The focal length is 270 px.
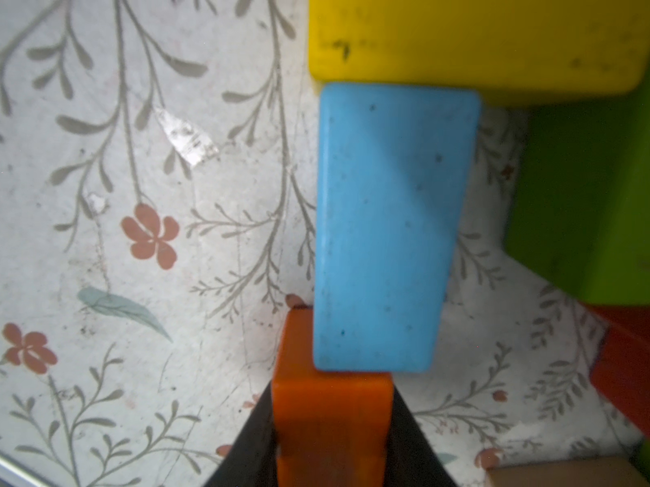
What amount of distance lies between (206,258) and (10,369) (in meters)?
0.085

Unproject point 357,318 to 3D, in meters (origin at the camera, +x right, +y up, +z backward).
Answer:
(0.007, -0.015, -0.061)

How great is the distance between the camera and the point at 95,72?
7.1 centimetres

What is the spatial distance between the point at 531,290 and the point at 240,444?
98mm

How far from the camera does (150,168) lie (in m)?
0.078

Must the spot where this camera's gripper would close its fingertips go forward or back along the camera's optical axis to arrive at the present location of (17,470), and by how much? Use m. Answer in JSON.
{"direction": "forward", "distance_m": 0.022}

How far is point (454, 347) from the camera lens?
98mm

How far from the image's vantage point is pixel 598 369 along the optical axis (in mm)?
98

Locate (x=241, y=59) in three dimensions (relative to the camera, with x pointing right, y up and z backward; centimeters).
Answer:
(-2.1, 4.4, -7.0)

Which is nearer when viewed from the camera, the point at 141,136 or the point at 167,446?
the point at 141,136

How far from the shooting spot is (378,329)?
2.42 inches

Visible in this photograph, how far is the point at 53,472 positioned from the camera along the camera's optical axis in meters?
0.119

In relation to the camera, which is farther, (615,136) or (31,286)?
(31,286)

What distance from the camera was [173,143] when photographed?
76mm

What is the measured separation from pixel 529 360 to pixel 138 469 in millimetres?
161

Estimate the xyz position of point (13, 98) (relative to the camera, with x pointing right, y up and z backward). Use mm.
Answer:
(-81, 35, -73)

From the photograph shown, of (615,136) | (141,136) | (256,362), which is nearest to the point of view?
(615,136)

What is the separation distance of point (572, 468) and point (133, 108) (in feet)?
0.656

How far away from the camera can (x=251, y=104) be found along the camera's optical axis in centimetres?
7.3

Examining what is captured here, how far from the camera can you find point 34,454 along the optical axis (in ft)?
0.377

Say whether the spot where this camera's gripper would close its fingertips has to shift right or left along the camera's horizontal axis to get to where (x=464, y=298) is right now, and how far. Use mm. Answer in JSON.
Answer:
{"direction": "right", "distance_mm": 44}

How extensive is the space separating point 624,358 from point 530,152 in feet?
0.251

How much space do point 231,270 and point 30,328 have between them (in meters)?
0.072

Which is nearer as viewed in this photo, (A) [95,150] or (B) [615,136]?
(B) [615,136]

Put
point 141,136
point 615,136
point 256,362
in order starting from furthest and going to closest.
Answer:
point 256,362 → point 141,136 → point 615,136

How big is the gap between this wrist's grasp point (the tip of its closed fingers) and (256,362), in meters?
0.030

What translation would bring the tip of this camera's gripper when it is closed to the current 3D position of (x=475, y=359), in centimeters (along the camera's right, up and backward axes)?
(5.2, 0.9, -0.3)
